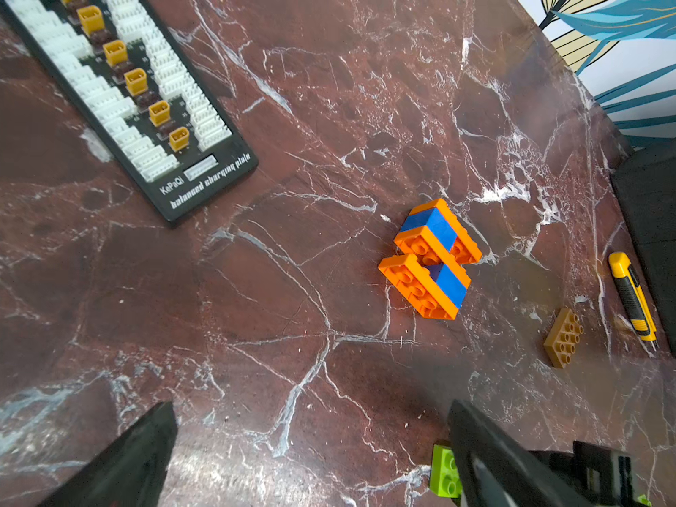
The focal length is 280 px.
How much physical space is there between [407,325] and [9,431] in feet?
0.819

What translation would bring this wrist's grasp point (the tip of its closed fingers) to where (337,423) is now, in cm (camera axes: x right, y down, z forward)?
(0.8, 6.4, 10.9)

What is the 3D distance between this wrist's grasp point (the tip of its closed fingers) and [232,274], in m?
0.109

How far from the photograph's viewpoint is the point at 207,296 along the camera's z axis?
0.168 meters

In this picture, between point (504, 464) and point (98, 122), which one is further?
point (98, 122)

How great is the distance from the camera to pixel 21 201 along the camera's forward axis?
127 millimetres

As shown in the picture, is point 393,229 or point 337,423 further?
point 393,229

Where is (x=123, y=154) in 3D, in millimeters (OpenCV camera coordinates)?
(-114, -49, 139)

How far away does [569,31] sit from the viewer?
0.471 meters

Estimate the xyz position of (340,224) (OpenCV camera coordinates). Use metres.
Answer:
(0.001, -0.022, 0.227)

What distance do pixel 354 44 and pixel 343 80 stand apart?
0.127 feet

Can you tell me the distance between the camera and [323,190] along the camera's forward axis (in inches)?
8.74

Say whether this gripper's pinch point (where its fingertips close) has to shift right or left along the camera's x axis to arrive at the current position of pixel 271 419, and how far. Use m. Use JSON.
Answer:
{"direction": "left", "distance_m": 0.034}

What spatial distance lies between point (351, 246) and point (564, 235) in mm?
343

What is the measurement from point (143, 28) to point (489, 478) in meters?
0.245

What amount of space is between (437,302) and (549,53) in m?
0.460

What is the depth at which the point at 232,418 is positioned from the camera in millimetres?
168

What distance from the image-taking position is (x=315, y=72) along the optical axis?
0.232m

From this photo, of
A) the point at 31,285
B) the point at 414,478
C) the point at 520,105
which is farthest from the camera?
the point at 520,105

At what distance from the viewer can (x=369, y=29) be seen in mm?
271

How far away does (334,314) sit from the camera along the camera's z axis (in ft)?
0.702

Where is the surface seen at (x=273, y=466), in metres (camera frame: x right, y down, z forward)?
(-0.041, 0.127, 0.177)

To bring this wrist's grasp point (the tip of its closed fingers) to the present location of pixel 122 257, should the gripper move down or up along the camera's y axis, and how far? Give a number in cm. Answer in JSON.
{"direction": "up", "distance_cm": 4.8}

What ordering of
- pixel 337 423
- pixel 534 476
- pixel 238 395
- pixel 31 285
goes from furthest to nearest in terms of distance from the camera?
pixel 337 423, pixel 238 395, pixel 31 285, pixel 534 476

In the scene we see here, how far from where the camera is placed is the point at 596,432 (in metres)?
0.389

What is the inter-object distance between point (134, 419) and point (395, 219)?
0.226m

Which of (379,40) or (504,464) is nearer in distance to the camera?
(504,464)
